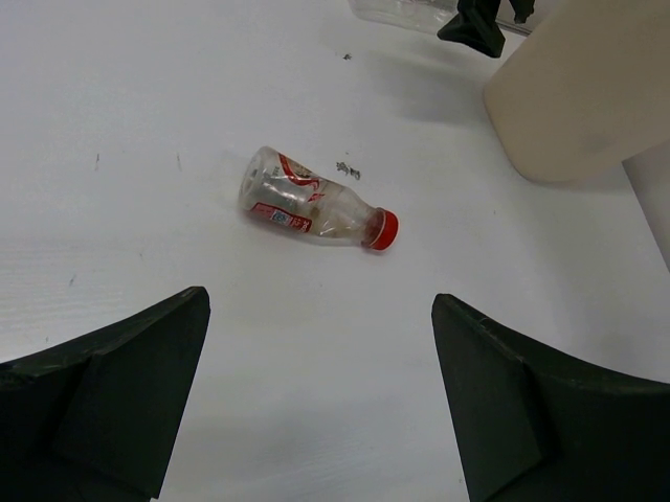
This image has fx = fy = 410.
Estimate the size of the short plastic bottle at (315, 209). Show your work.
Real span ≈ 14.9 cm
Opposite edges: (245, 173), (388, 246)
Span in pixels = sqrt((388 - 245)^2 + (246 - 173)^2) = 161 px
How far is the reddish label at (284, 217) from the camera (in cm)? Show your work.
Real span ≈ 5.2 cm
Opposite edges: (255, 206), (309, 227)
Span in pixels = sqrt((309 - 255)^2 + (227 - 206)^2) = 58 px
Depth = focal length * real span / span in pixels = 410 * 5.2 / 58 = 36.8 cm
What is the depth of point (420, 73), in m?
0.556
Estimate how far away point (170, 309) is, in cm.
12.0
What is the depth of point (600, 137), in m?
0.470
